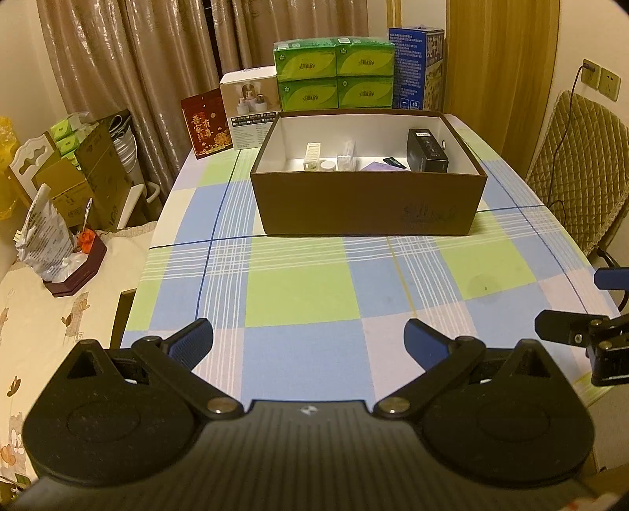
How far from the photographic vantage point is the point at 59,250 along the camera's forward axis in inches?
31.84

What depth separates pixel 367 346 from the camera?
329 millimetres

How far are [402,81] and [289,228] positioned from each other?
47.0cm

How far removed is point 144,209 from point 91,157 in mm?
486

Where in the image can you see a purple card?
[377,166]

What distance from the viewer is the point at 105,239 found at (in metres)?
0.95

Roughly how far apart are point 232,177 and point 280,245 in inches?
9.58

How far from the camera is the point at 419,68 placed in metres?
0.55

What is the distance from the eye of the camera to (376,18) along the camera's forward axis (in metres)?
1.02

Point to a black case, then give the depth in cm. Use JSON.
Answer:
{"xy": [426, 151], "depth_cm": 47.4}

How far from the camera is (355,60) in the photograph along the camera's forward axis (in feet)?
1.77

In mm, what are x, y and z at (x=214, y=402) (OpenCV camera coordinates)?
(-22, 36, 60)

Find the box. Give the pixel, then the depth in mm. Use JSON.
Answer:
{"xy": [367, 208], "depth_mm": 416}

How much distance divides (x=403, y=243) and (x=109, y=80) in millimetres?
1798

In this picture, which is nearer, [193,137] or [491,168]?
[491,168]

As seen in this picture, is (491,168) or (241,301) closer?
(241,301)

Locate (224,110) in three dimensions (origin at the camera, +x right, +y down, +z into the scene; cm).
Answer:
(-19.9, -33.2, 62.2)

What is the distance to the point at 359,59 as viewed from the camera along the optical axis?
21.23 inches

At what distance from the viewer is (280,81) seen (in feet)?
1.88

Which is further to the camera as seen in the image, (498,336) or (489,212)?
(489,212)
